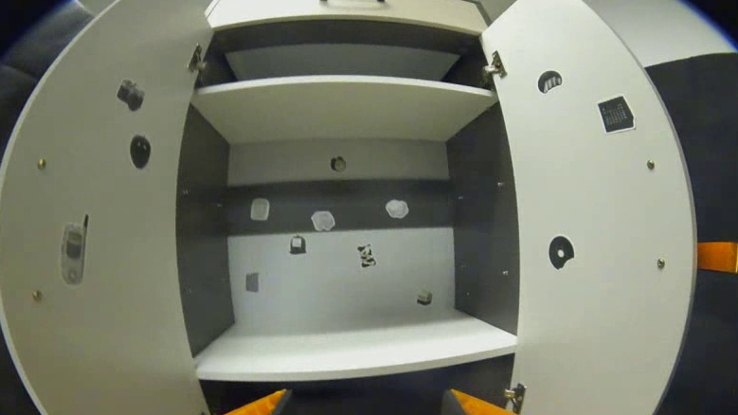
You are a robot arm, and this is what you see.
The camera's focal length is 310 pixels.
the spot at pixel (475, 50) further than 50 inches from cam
no
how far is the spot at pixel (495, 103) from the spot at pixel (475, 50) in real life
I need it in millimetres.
142 millimetres
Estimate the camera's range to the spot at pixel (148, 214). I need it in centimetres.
25.6 centimetres
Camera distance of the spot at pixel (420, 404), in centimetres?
44.4 centimetres
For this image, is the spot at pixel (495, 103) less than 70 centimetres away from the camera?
yes
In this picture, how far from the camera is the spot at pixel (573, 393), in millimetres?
216 millimetres
